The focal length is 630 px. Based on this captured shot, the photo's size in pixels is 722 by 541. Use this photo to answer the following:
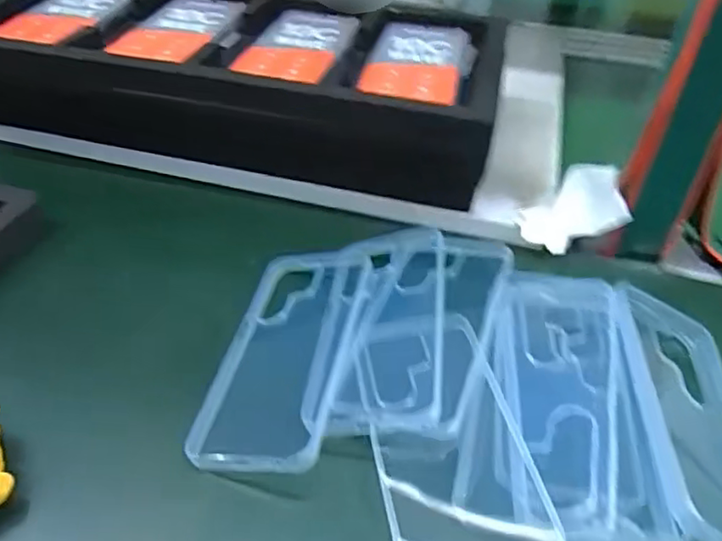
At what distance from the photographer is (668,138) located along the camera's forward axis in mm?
445

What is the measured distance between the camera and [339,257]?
47.4 cm

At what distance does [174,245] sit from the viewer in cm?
52.0

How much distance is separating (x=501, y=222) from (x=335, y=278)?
0.490ft

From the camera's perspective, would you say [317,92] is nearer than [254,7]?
Yes

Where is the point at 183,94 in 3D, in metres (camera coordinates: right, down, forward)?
(-0.141, -0.139, 0.488)

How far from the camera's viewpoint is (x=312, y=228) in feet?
1.766

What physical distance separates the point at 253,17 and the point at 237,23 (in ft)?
0.056

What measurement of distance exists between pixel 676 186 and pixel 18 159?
56.9cm

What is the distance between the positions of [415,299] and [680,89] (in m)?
0.224

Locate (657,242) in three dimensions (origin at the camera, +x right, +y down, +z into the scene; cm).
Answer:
(22.7, -2.2, 49.5)

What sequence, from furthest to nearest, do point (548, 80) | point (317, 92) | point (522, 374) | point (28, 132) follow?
point (548, 80), point (28, 132), point (317, 92), point (522, 374)

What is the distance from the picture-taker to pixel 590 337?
0.446 metres

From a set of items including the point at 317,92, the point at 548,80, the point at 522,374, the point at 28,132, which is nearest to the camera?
the point at 522,374

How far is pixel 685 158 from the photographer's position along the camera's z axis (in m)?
0.454

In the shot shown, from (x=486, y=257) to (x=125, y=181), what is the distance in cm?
33.0

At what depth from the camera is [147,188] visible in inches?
22.06

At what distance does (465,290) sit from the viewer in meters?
0.468

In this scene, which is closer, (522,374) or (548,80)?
(522,374)

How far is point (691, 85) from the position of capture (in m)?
0.421

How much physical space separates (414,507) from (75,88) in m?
0.415

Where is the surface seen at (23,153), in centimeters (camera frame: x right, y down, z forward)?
(-32.6, -11.3, 58.9)

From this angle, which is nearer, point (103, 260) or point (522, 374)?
point (522, 374)
